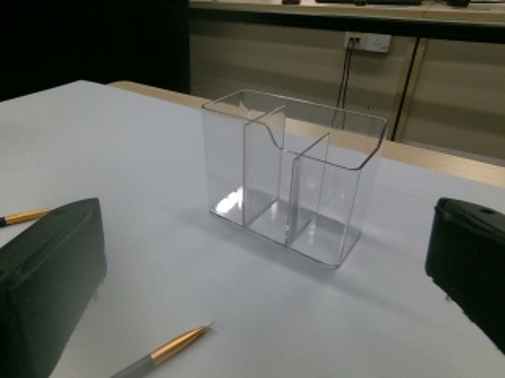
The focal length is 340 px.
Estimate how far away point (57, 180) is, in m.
0.372
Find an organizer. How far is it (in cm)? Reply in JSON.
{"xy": [291, 169], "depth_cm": 23.4}
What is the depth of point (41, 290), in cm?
6.3
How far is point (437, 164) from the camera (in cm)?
43.1
